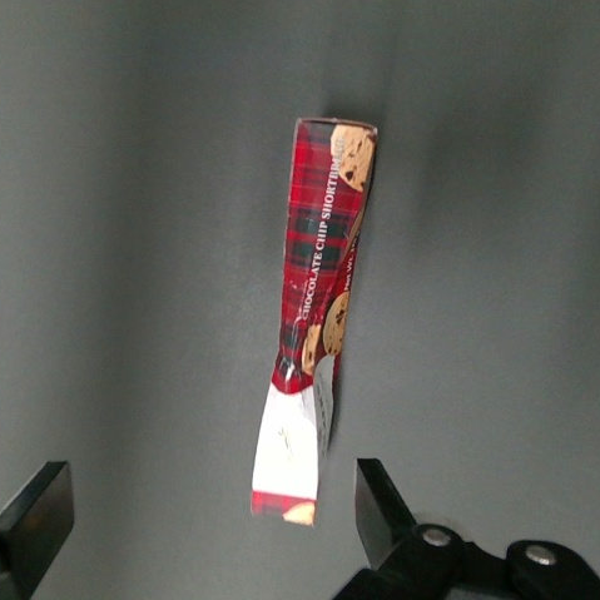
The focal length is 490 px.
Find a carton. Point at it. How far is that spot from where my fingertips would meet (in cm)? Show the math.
Where the fingertips would meet: at (209, 461), depth ≈ 16.3 cm
Carton: at (323, 300), depth ≈ 25.8 cm
Forward = object depth - fingertip depth = 25.8 - 16.3 = 9.5 cm
Right of the fingertips ≈ 5.4 cm
Down from the fingertips ≈ -5.6 cm
Distance = sqrt(forward^2 + right^2 + down^2) = sqrt(9.5^2 + 5.4^2 + (-5.6)^2) = 12.3 cm
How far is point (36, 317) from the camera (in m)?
0.385
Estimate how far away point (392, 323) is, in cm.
33.7
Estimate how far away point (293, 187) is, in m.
0.244
